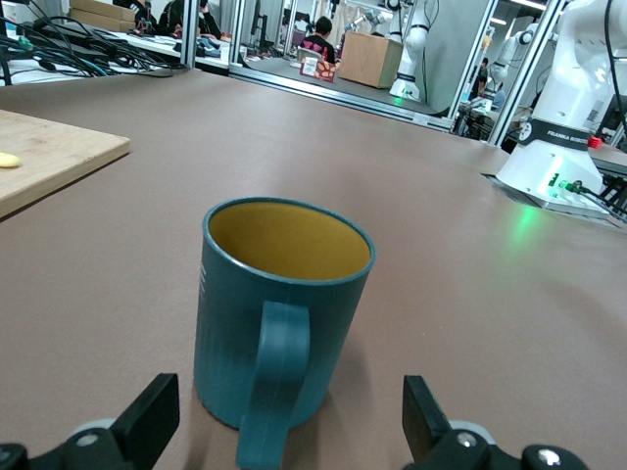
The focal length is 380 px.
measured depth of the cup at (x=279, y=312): 5.4 in
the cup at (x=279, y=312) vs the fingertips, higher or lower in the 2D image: higher
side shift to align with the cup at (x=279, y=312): left by 0.1 in
